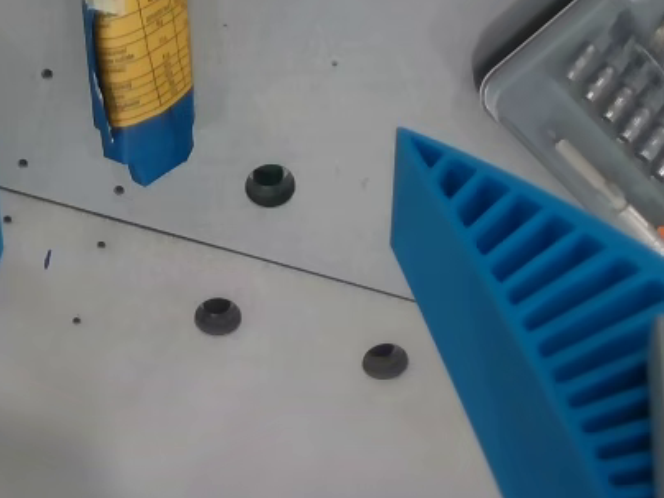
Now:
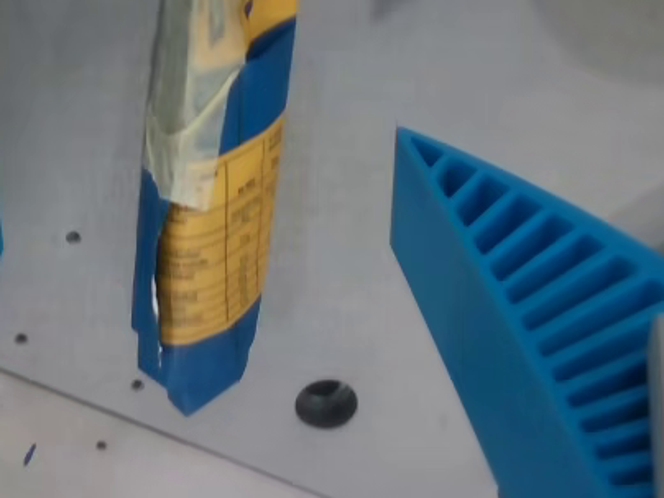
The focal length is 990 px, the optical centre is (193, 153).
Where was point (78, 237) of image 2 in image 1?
[50, 73]
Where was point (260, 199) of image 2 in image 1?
[171, 8]
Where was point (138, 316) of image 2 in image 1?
[96, 115]
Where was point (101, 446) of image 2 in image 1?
[101, 245]
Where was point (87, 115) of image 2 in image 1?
out of view
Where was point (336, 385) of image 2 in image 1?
[279, 172]
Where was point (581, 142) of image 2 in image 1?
out of view
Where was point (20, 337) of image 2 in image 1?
[22, 162]
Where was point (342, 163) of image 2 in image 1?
out of view
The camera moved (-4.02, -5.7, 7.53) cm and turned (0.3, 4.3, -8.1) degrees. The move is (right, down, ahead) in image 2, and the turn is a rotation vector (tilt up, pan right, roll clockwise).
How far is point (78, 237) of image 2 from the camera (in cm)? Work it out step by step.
Same point in image 1: (50, 73)
Lens distortion: small
Corrected for the turn = (50, 73) rotated by (-0.3, -4.3, 8.1) degrees = (-14, 52)
Parallax in y = 52 - 237 = -185 px
Pixels from centre = 52 - 153 = -101 px
Depth = (focal length * move down - pixels from centre * move ahead) / parallax = (990 * (-5.7) - (-101) * 7.53) / (-185) = (-5643 - (-760.53)) / (-185) = -4882.47 / (-185) = 26.4 cm
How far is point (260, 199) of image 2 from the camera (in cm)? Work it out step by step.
Same point in image 1: (171, 8)
Lens distortion: small
Corrected for the turn = (171, 8) rotated by (-0.3, -4.3, 8.1) degrees = (117, 6)
Parallax in y = 6 - 199 = -193 px
Pixels from centre = 6 - 153 = -147 px
Depth = (focal length * move down - pixels from centre * move ahead) / parallax = (990 * (-5.7) - (-147) * 7.53) / (-193) = (-5643 - (-1106.91)) / (-193) = -4536.09 / (-193) = 23.5 cm
